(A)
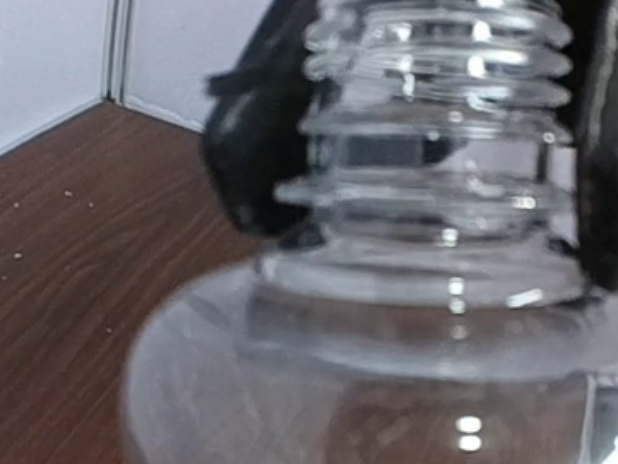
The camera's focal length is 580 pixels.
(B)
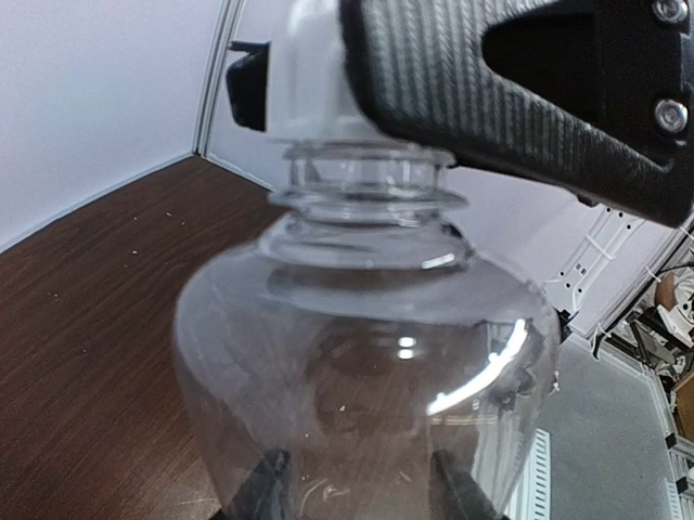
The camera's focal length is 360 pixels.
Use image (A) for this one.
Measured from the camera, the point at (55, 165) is 0.639 metres away.
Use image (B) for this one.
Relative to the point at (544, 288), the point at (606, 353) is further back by 0.229 metres.
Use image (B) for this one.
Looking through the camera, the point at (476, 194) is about 0.667 metres away.
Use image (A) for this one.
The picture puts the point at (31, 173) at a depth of 0.616 metres.
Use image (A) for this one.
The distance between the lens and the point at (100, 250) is 0.529 metres.
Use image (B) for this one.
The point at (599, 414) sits 0.529 metres from the camera.
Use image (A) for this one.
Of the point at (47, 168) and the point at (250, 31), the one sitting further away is the point at (250, 31).
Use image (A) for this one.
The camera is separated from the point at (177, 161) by 0.690 metres.
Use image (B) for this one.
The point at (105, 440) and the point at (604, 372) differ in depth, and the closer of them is the point at (105, 440).
